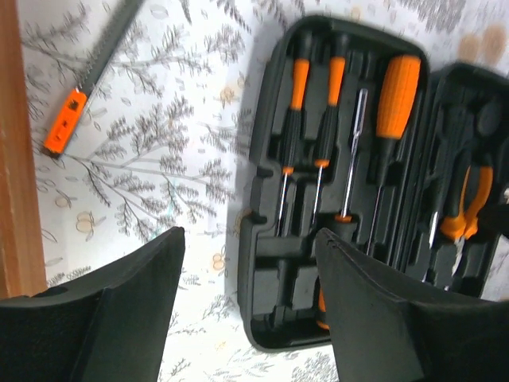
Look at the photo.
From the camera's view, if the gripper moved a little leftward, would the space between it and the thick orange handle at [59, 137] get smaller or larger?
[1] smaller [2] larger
1

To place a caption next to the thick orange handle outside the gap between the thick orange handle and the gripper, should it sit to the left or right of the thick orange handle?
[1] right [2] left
2

